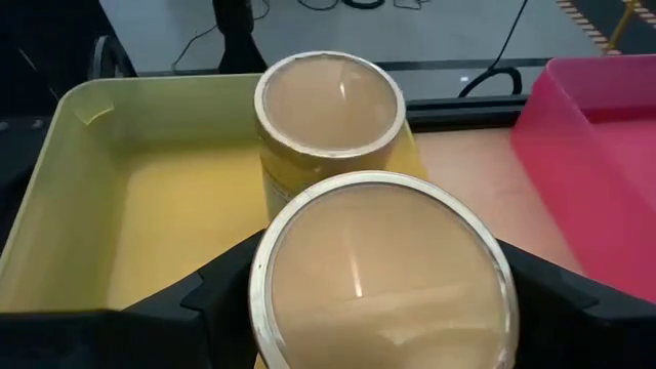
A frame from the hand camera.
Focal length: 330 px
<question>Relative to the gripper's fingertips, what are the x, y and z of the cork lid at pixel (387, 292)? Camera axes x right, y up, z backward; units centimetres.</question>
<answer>[0.3, -0.6, 3.1]</answer>
